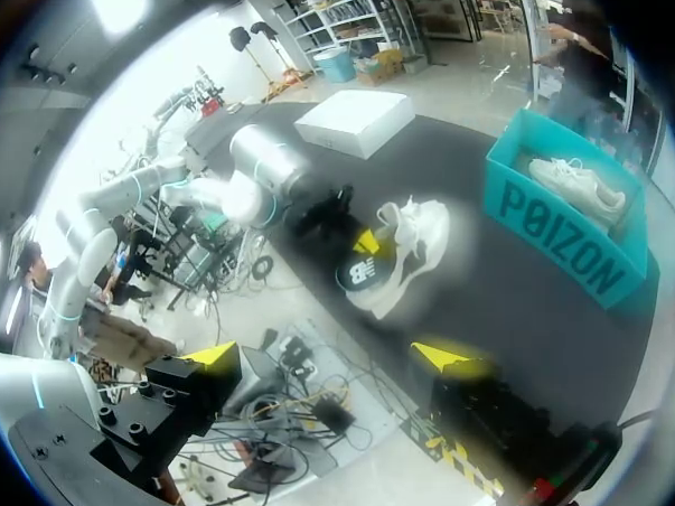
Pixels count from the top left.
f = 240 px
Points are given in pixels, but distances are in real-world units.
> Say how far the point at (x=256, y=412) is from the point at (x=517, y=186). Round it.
approx. 126 cm
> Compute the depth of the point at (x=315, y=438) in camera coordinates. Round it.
approx. 85 cm
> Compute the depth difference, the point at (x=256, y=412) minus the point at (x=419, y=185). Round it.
approx. 31 cm
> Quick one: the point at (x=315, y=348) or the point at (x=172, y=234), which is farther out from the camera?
the point at (x=172, y=234)
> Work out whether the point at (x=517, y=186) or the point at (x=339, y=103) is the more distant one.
the point at (x=339, y=103)
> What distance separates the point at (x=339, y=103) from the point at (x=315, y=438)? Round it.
approx. 146 cm
